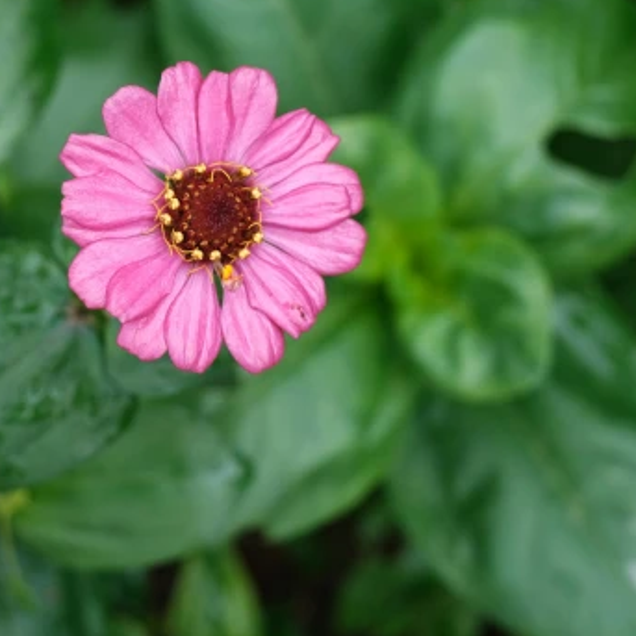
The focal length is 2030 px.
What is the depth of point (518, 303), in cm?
39.6
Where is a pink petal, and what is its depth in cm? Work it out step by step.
Location: (193, 323)
Endpoints: (190, 371), (199, 269)
Size in the image = √((199 - 190)² + (371 - 269)²) = 102 px
Real size ≈ 1.6 cm
Distance = focal length × real size / size in the image = 2030 × 1.6 / 102 = 31.8 cm
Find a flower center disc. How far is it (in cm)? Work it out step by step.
Location: (212, 214)
Endpoints: (160, 206), (260, 219)
Size in the image = √((260 - 160)² + (219 - 206)²) = 101 px
Real size ≈ 1.6 cm
Distance = focal length × real size / size in the image = 2030 × 1.6 / 101 = 32.2 cm
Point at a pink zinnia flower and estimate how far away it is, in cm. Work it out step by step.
Location: (210, 219)
Endpoints: (125, 89), (284, 349)
Size in the image = √((284 - 125)² + (349 - 89)²) = 305 px
Real size ≈ 4.8 cm
Distance = focal length × real size / size in the image = 2030 × 4.8 / 305 = 31.9 cm
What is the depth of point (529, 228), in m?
0.42
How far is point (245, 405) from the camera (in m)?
0.41
